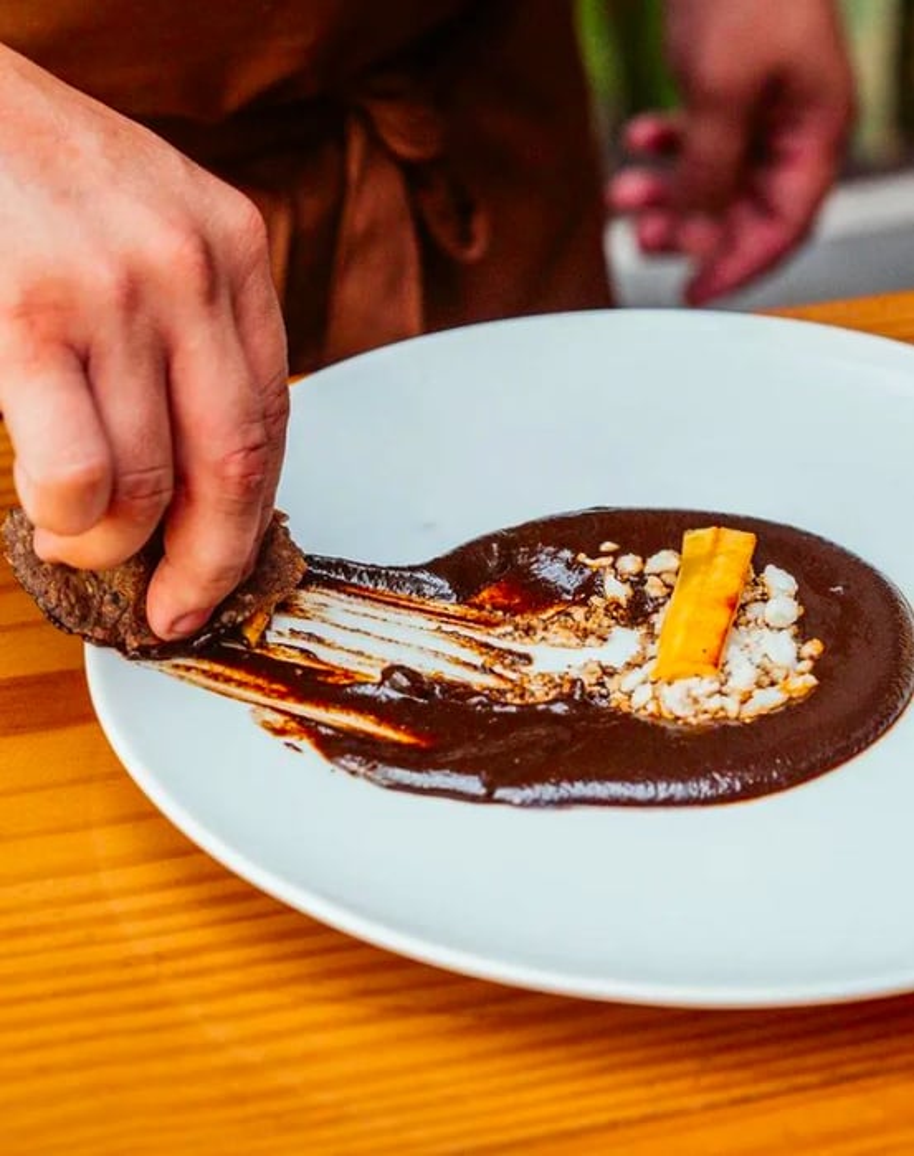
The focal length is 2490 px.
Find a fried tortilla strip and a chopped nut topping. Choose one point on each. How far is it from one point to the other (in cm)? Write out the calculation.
Fried tortilla strip: pixel (703, 603), depth ≈ 81.2 cm
Chopped nut topping: pixel (637, 633), depth ≈ 82.5 cm
Difference in the image plane ≈ 2.3 cm
Depth difference = 82.5 − 81.2 = 1.3 cm
Distance = √(difference in the image plane² + depth difference²) = √(2.3² + 1.3²) = 2.6 cm
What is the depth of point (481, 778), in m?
0.751
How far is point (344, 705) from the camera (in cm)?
78.6
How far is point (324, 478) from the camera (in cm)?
89.6
